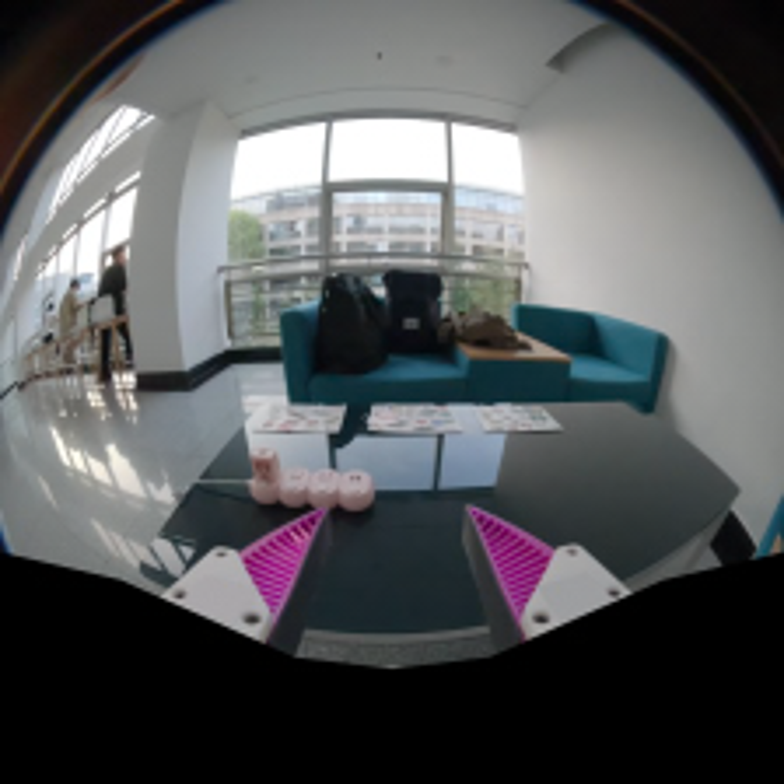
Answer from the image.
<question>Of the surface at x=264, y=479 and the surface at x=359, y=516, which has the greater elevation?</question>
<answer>the surface at x=264, y=479</answer>
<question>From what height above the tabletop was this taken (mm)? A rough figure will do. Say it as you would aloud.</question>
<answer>three hundred twenty-four millimetres</answer>
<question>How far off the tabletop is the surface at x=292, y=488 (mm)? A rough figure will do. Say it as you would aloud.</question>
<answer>thirty-seven millimetres</answer>
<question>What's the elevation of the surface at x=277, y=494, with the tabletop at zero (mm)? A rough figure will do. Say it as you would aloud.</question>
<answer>twenty-six millimetres</answer>
